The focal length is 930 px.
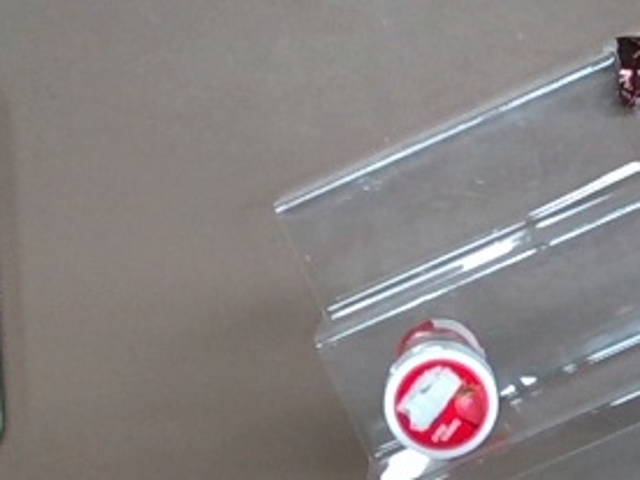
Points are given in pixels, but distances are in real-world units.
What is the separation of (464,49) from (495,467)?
9.78 inches

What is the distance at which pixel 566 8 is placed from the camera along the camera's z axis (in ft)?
1.777

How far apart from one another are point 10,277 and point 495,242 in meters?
0.302

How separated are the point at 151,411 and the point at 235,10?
25.6cm

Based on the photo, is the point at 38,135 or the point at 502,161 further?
the point at 38,135

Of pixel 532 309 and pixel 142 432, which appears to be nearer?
pixel 532 309

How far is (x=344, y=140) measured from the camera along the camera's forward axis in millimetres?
568

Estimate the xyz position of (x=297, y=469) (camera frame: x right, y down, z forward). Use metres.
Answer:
(-0.014, 0.148, 0.596)

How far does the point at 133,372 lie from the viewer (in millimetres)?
604

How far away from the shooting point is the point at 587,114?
543mm

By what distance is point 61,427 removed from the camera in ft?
2.013

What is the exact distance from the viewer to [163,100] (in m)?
0.582

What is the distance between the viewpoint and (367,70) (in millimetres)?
563

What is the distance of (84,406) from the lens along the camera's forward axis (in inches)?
24.02

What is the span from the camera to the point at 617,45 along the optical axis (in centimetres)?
51.2

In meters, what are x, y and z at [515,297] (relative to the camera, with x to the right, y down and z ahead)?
(0.121, 0.036, 0.561)

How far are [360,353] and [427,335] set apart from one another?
4.78 inches

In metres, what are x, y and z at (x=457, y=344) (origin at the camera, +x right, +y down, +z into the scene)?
(0.061, 0.046, 0.406)

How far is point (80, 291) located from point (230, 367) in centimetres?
10.4

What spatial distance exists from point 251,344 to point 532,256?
18.4 centimetres
